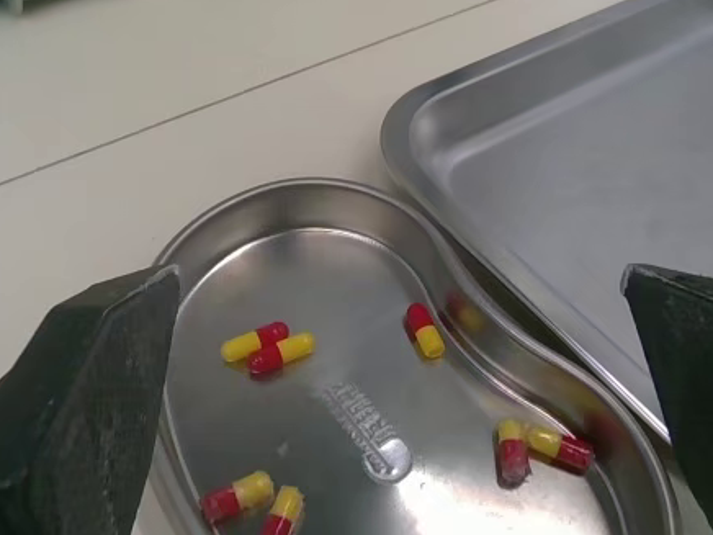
Which object lies further away from the lens, the spot at pixel (262, 62) or the spot at pixel (269, 306)?
The spot at pixel (262, 62).
Need the farther of the spot at pixel (687, 467) and the spot at pixel (600, 229) from the camera.
The spot at pixel (600, 229).
What depth does the camera see the spot at pixel (211, 372) at? No need to be exact.
Around 8 inches.
Is the spot at pixel (327, 190) in front of the spot at pixel (650, 51), as seen from the camera?
Yes.
The spot at pixel (650, 51) is how far from the spot at pixel (600, 229)? No need to be exact.
Around 5 inches.
